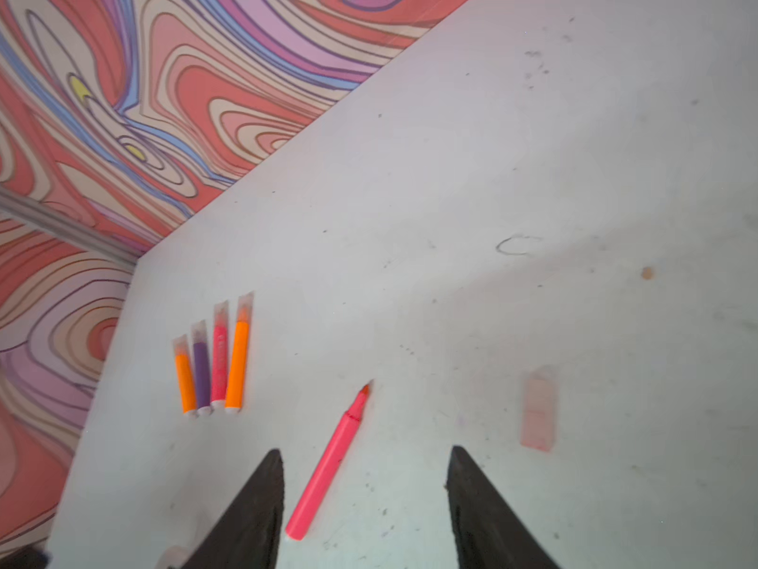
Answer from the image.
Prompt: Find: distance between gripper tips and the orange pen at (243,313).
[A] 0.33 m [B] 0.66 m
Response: [A]

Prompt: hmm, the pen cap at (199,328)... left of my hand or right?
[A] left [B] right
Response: [A]

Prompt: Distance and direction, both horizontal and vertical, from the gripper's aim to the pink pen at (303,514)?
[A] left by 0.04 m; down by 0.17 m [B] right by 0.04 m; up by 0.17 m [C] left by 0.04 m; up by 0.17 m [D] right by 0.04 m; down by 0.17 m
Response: [A]

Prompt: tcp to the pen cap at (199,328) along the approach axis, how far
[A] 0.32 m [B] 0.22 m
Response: [A]

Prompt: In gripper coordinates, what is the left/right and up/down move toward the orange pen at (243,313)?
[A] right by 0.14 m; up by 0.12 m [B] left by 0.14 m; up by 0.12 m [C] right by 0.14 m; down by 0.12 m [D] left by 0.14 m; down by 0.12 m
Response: [D]

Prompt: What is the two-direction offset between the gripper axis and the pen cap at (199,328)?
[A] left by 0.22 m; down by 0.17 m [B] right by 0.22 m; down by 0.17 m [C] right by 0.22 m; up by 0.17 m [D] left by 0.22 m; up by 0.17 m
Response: [A]

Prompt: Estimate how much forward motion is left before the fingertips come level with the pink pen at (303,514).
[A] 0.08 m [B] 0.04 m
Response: [A]

